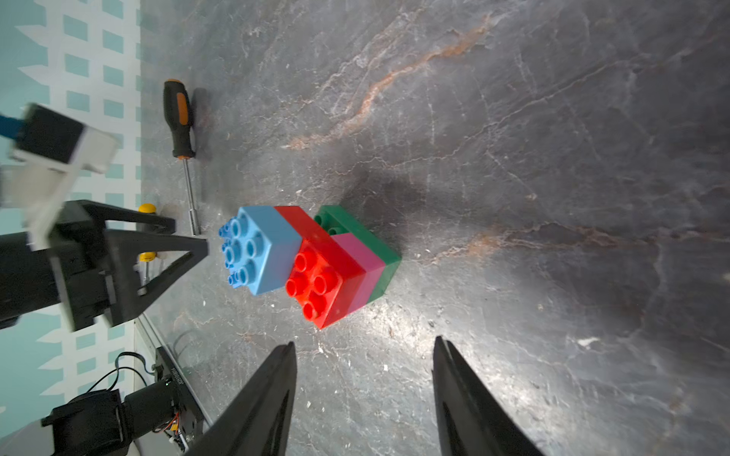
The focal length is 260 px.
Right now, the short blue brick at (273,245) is 2.6 inches from the gripper tips.
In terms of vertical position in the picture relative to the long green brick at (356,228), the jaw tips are further down.
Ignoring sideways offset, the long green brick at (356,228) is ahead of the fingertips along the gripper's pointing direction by 3.5 inches.
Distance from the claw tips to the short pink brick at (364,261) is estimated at 2.2 inches.
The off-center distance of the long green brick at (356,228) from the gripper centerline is 0.3 inches left.
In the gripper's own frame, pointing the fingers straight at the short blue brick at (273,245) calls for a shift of 1.8 inches left and 0.9 inches up.
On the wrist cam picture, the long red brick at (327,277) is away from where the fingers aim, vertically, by 0.4 inches up.
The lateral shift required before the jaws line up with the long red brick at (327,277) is 0.8 inches left.
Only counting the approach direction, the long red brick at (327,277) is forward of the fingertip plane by 1.4 inches.
